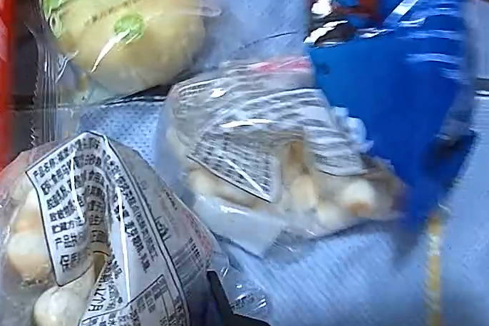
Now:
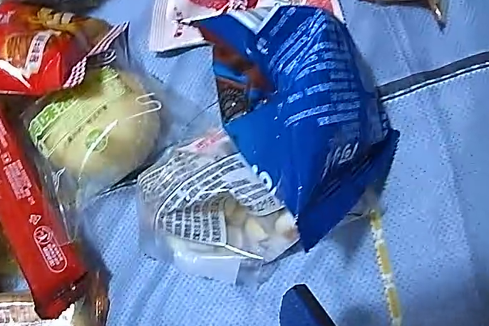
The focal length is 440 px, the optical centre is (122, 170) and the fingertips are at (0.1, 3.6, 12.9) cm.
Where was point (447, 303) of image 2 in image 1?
out of view
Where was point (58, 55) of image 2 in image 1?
out of view
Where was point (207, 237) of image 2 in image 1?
[253, 183]
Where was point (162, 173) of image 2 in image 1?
[214, 86]
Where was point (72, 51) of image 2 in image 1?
out of view
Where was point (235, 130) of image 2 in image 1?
[324, 58]
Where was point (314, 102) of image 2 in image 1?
[442, 48]
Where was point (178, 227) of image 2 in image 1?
[220, 160]
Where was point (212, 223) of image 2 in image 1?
[263, 168]
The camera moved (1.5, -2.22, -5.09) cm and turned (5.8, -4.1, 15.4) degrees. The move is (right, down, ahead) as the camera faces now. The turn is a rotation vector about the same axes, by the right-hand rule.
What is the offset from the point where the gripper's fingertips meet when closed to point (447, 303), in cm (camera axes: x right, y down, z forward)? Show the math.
In image 1: out of view, so can't triangulate
Depth: about 14.5 cm
Right of the camera: about 14.0 cm
Down from the camera: about 5.7 cm
From the fingertips = (right, down, depth) - fingertips = (14.0, 5.7, 14.5) - (0.1, 3.6, 12.9) = (13.9, 2.1, 1.6) cm
If I closed now, would that point be between the fingertips? no
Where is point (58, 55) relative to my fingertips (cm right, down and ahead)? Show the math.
In image 1: out of view, so can't triangulate
Depth: about 21.2 cm
Right of the camera: about -3.2 cm
Down from the camera: about -5.7 cm
From the fingertips = (right, down, depth) - fingertips = (-3.2, -5.7, 21.2) - (0.1, 3.6, 12.9) = (-3.3, -9.3, 8.3) cm
If I closed now, would that point be between the fingertips? no
